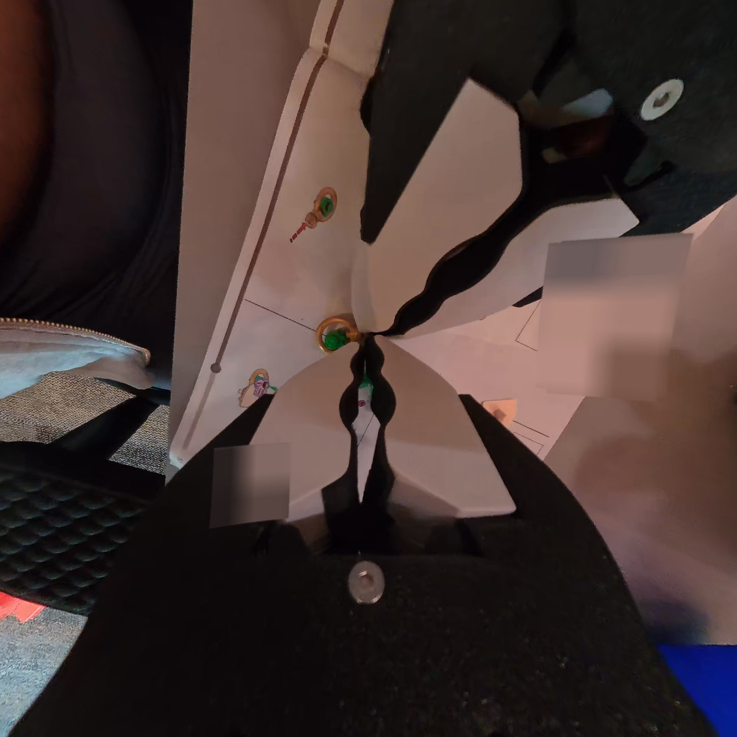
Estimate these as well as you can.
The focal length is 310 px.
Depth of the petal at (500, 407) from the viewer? Approximately 15.4 cm
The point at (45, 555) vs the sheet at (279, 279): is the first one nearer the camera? No
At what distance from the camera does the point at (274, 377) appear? Approximately 15.1 cm
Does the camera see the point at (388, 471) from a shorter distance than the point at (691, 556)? Yes
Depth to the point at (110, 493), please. Approximately 21.3 cm
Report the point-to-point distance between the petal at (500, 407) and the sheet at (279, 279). Approximately 12.3 cm
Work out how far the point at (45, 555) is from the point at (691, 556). Approximately 41.7 cm
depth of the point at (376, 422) Approximately 15.7 cm
